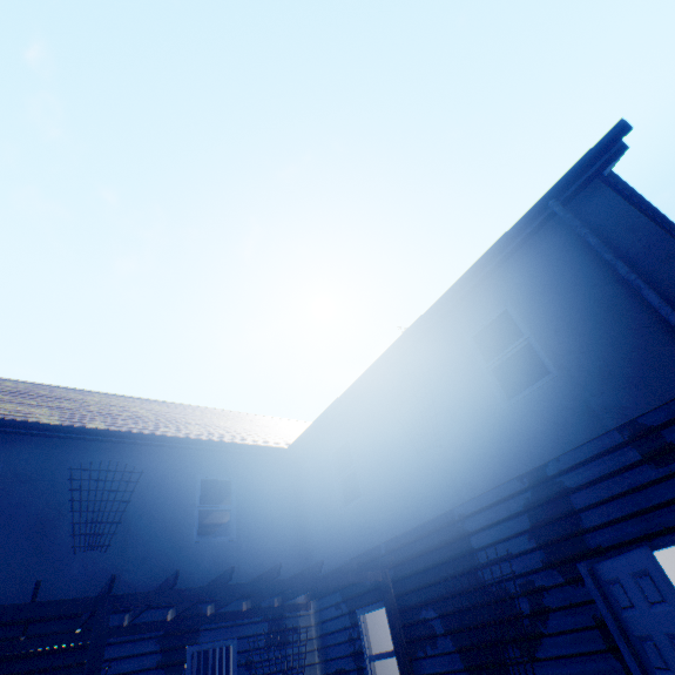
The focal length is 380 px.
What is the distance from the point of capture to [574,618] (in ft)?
15.5

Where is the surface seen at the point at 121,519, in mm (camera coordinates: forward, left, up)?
(8187, 4768, -4021)

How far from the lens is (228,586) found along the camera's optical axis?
575 cm

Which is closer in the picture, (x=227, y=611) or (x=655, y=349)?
(x=655, y=349)

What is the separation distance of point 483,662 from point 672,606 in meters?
3.04

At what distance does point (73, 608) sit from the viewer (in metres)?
4.68

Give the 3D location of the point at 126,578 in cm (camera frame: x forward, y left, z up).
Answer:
(761, 434, -494)

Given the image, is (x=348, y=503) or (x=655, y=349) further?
(x=348, y=503)

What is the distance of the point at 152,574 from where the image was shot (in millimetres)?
7873

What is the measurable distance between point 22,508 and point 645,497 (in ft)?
34.3

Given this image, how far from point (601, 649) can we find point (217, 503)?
38.4 ft

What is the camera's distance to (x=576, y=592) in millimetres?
4777

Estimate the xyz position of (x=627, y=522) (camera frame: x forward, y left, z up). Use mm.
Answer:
(4531, -3463, -2224)

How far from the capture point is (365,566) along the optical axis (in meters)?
7.95

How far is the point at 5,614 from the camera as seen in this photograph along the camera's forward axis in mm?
4337

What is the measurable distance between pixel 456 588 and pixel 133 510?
6956mm

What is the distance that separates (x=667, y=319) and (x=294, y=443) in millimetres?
8874

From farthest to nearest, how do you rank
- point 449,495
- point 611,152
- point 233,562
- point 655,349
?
point 233,562 → point 449,495 → point 611,152 → point 655,349

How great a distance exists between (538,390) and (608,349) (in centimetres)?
110

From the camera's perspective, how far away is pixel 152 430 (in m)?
9.83

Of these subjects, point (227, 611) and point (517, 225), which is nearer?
point (517, 225)

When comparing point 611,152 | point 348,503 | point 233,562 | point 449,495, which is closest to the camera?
point 611,152

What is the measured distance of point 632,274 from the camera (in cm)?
502
